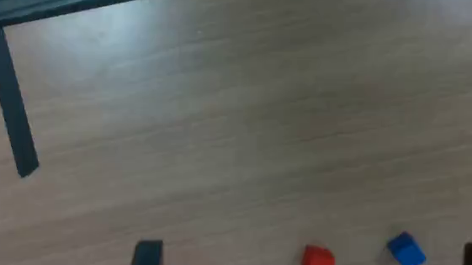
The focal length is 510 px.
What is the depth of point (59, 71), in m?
0.537
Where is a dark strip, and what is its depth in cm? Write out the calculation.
Position in the image: (9, 101)
Edge pixels: (0, 104), (22, 99)
Apparent size = √((22 - 0)² + (104 - 99)²) = 23 px
Actual size ≈ 2.3 cm
Depth = focal length · actual size / apparent size = 510 · 2.3 / 23 = 51.0 cm
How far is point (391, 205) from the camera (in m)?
0.558
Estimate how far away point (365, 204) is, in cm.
55.7
